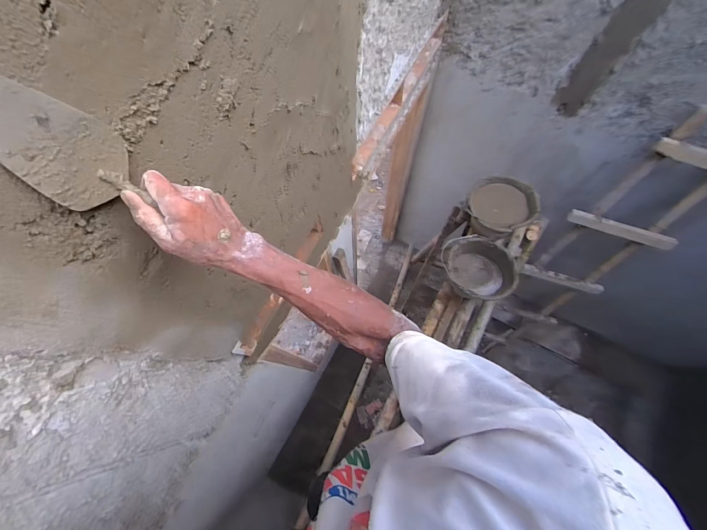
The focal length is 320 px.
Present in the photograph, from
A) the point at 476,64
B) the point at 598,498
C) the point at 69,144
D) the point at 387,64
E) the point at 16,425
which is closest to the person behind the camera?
the point at 598,498

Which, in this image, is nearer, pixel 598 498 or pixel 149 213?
pixel 598 498

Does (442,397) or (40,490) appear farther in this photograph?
(40,490)

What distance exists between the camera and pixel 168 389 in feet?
2.24

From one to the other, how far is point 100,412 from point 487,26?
193.2 cm

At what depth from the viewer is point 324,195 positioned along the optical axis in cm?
101.1

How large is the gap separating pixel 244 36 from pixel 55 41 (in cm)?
24.1

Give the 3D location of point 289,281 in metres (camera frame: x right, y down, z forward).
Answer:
(-0.082, 0.021, 0.403)

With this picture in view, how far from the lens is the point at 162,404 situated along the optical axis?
2.271ft

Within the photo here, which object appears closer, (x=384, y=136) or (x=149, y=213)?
(x=149, y=213)

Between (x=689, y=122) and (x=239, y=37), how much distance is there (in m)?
1.88

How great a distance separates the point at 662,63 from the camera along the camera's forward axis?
1.26 m

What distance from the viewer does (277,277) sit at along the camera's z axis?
40.0 cm

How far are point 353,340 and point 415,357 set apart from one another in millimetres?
102

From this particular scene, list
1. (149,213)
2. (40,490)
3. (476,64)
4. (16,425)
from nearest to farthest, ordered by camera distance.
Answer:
(149,213) < (16,425) < (40,490) < (476,64)

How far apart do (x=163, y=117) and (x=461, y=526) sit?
48.7cm

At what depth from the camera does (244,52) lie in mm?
451

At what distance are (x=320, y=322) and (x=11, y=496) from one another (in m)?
0.49

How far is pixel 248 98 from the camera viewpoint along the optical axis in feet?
1.64

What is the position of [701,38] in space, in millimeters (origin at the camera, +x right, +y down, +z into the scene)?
(1264, -823, 1148)

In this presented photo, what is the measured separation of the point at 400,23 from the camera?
0.99 metres

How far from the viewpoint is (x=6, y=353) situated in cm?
34.2

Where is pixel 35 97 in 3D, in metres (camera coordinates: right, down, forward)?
(-0.266, -0.140, 0.264)
